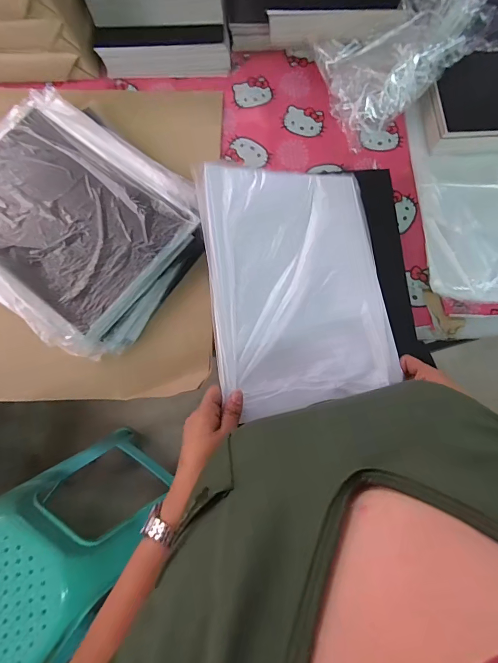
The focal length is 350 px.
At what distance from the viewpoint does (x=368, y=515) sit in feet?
0.750

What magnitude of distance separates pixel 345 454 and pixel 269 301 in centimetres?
24.6

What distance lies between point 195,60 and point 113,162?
0.303 metres

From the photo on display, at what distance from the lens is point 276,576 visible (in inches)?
8.07

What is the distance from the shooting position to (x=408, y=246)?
600 mm

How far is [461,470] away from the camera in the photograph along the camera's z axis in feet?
0.774

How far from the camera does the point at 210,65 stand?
2.230ft

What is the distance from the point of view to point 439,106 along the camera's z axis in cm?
56.8

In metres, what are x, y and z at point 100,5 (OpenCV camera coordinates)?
(-0.281, -0.628, 0.631)

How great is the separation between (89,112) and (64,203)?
200 mm

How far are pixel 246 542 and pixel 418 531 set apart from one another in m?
0.104

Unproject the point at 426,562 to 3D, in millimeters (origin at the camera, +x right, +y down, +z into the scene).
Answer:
(97, 122, 193)

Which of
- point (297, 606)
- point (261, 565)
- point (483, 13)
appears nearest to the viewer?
point (297, 606)

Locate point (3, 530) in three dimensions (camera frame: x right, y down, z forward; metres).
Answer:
(-0.432, 0.345, 0.714)

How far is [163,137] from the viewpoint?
28.01 inches

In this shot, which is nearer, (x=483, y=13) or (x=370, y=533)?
(x=370, y=533)

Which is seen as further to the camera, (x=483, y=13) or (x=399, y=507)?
(x=483, y=13)

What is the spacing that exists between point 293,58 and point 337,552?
855 millimetres

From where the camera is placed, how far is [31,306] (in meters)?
0.562

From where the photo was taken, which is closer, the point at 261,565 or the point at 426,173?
the point at 261,565

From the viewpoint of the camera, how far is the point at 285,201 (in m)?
0.531

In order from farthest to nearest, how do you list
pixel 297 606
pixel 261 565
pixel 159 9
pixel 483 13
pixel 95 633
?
pixel 159 9 → pixel 483 13 → pixel 95 633 → pixel 261 565 → pixel 297 606

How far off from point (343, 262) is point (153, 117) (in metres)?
0.517
